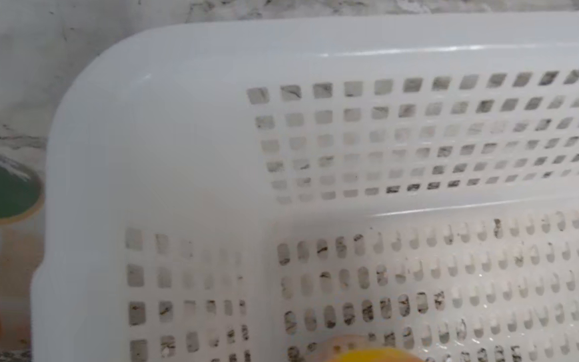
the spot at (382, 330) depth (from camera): 9 inches.
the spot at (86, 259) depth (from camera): 5 inches.
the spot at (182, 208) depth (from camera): 7 inches.
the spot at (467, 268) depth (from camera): 9 inches.
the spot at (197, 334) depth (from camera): 7 inches.
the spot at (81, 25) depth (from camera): 11 inches.
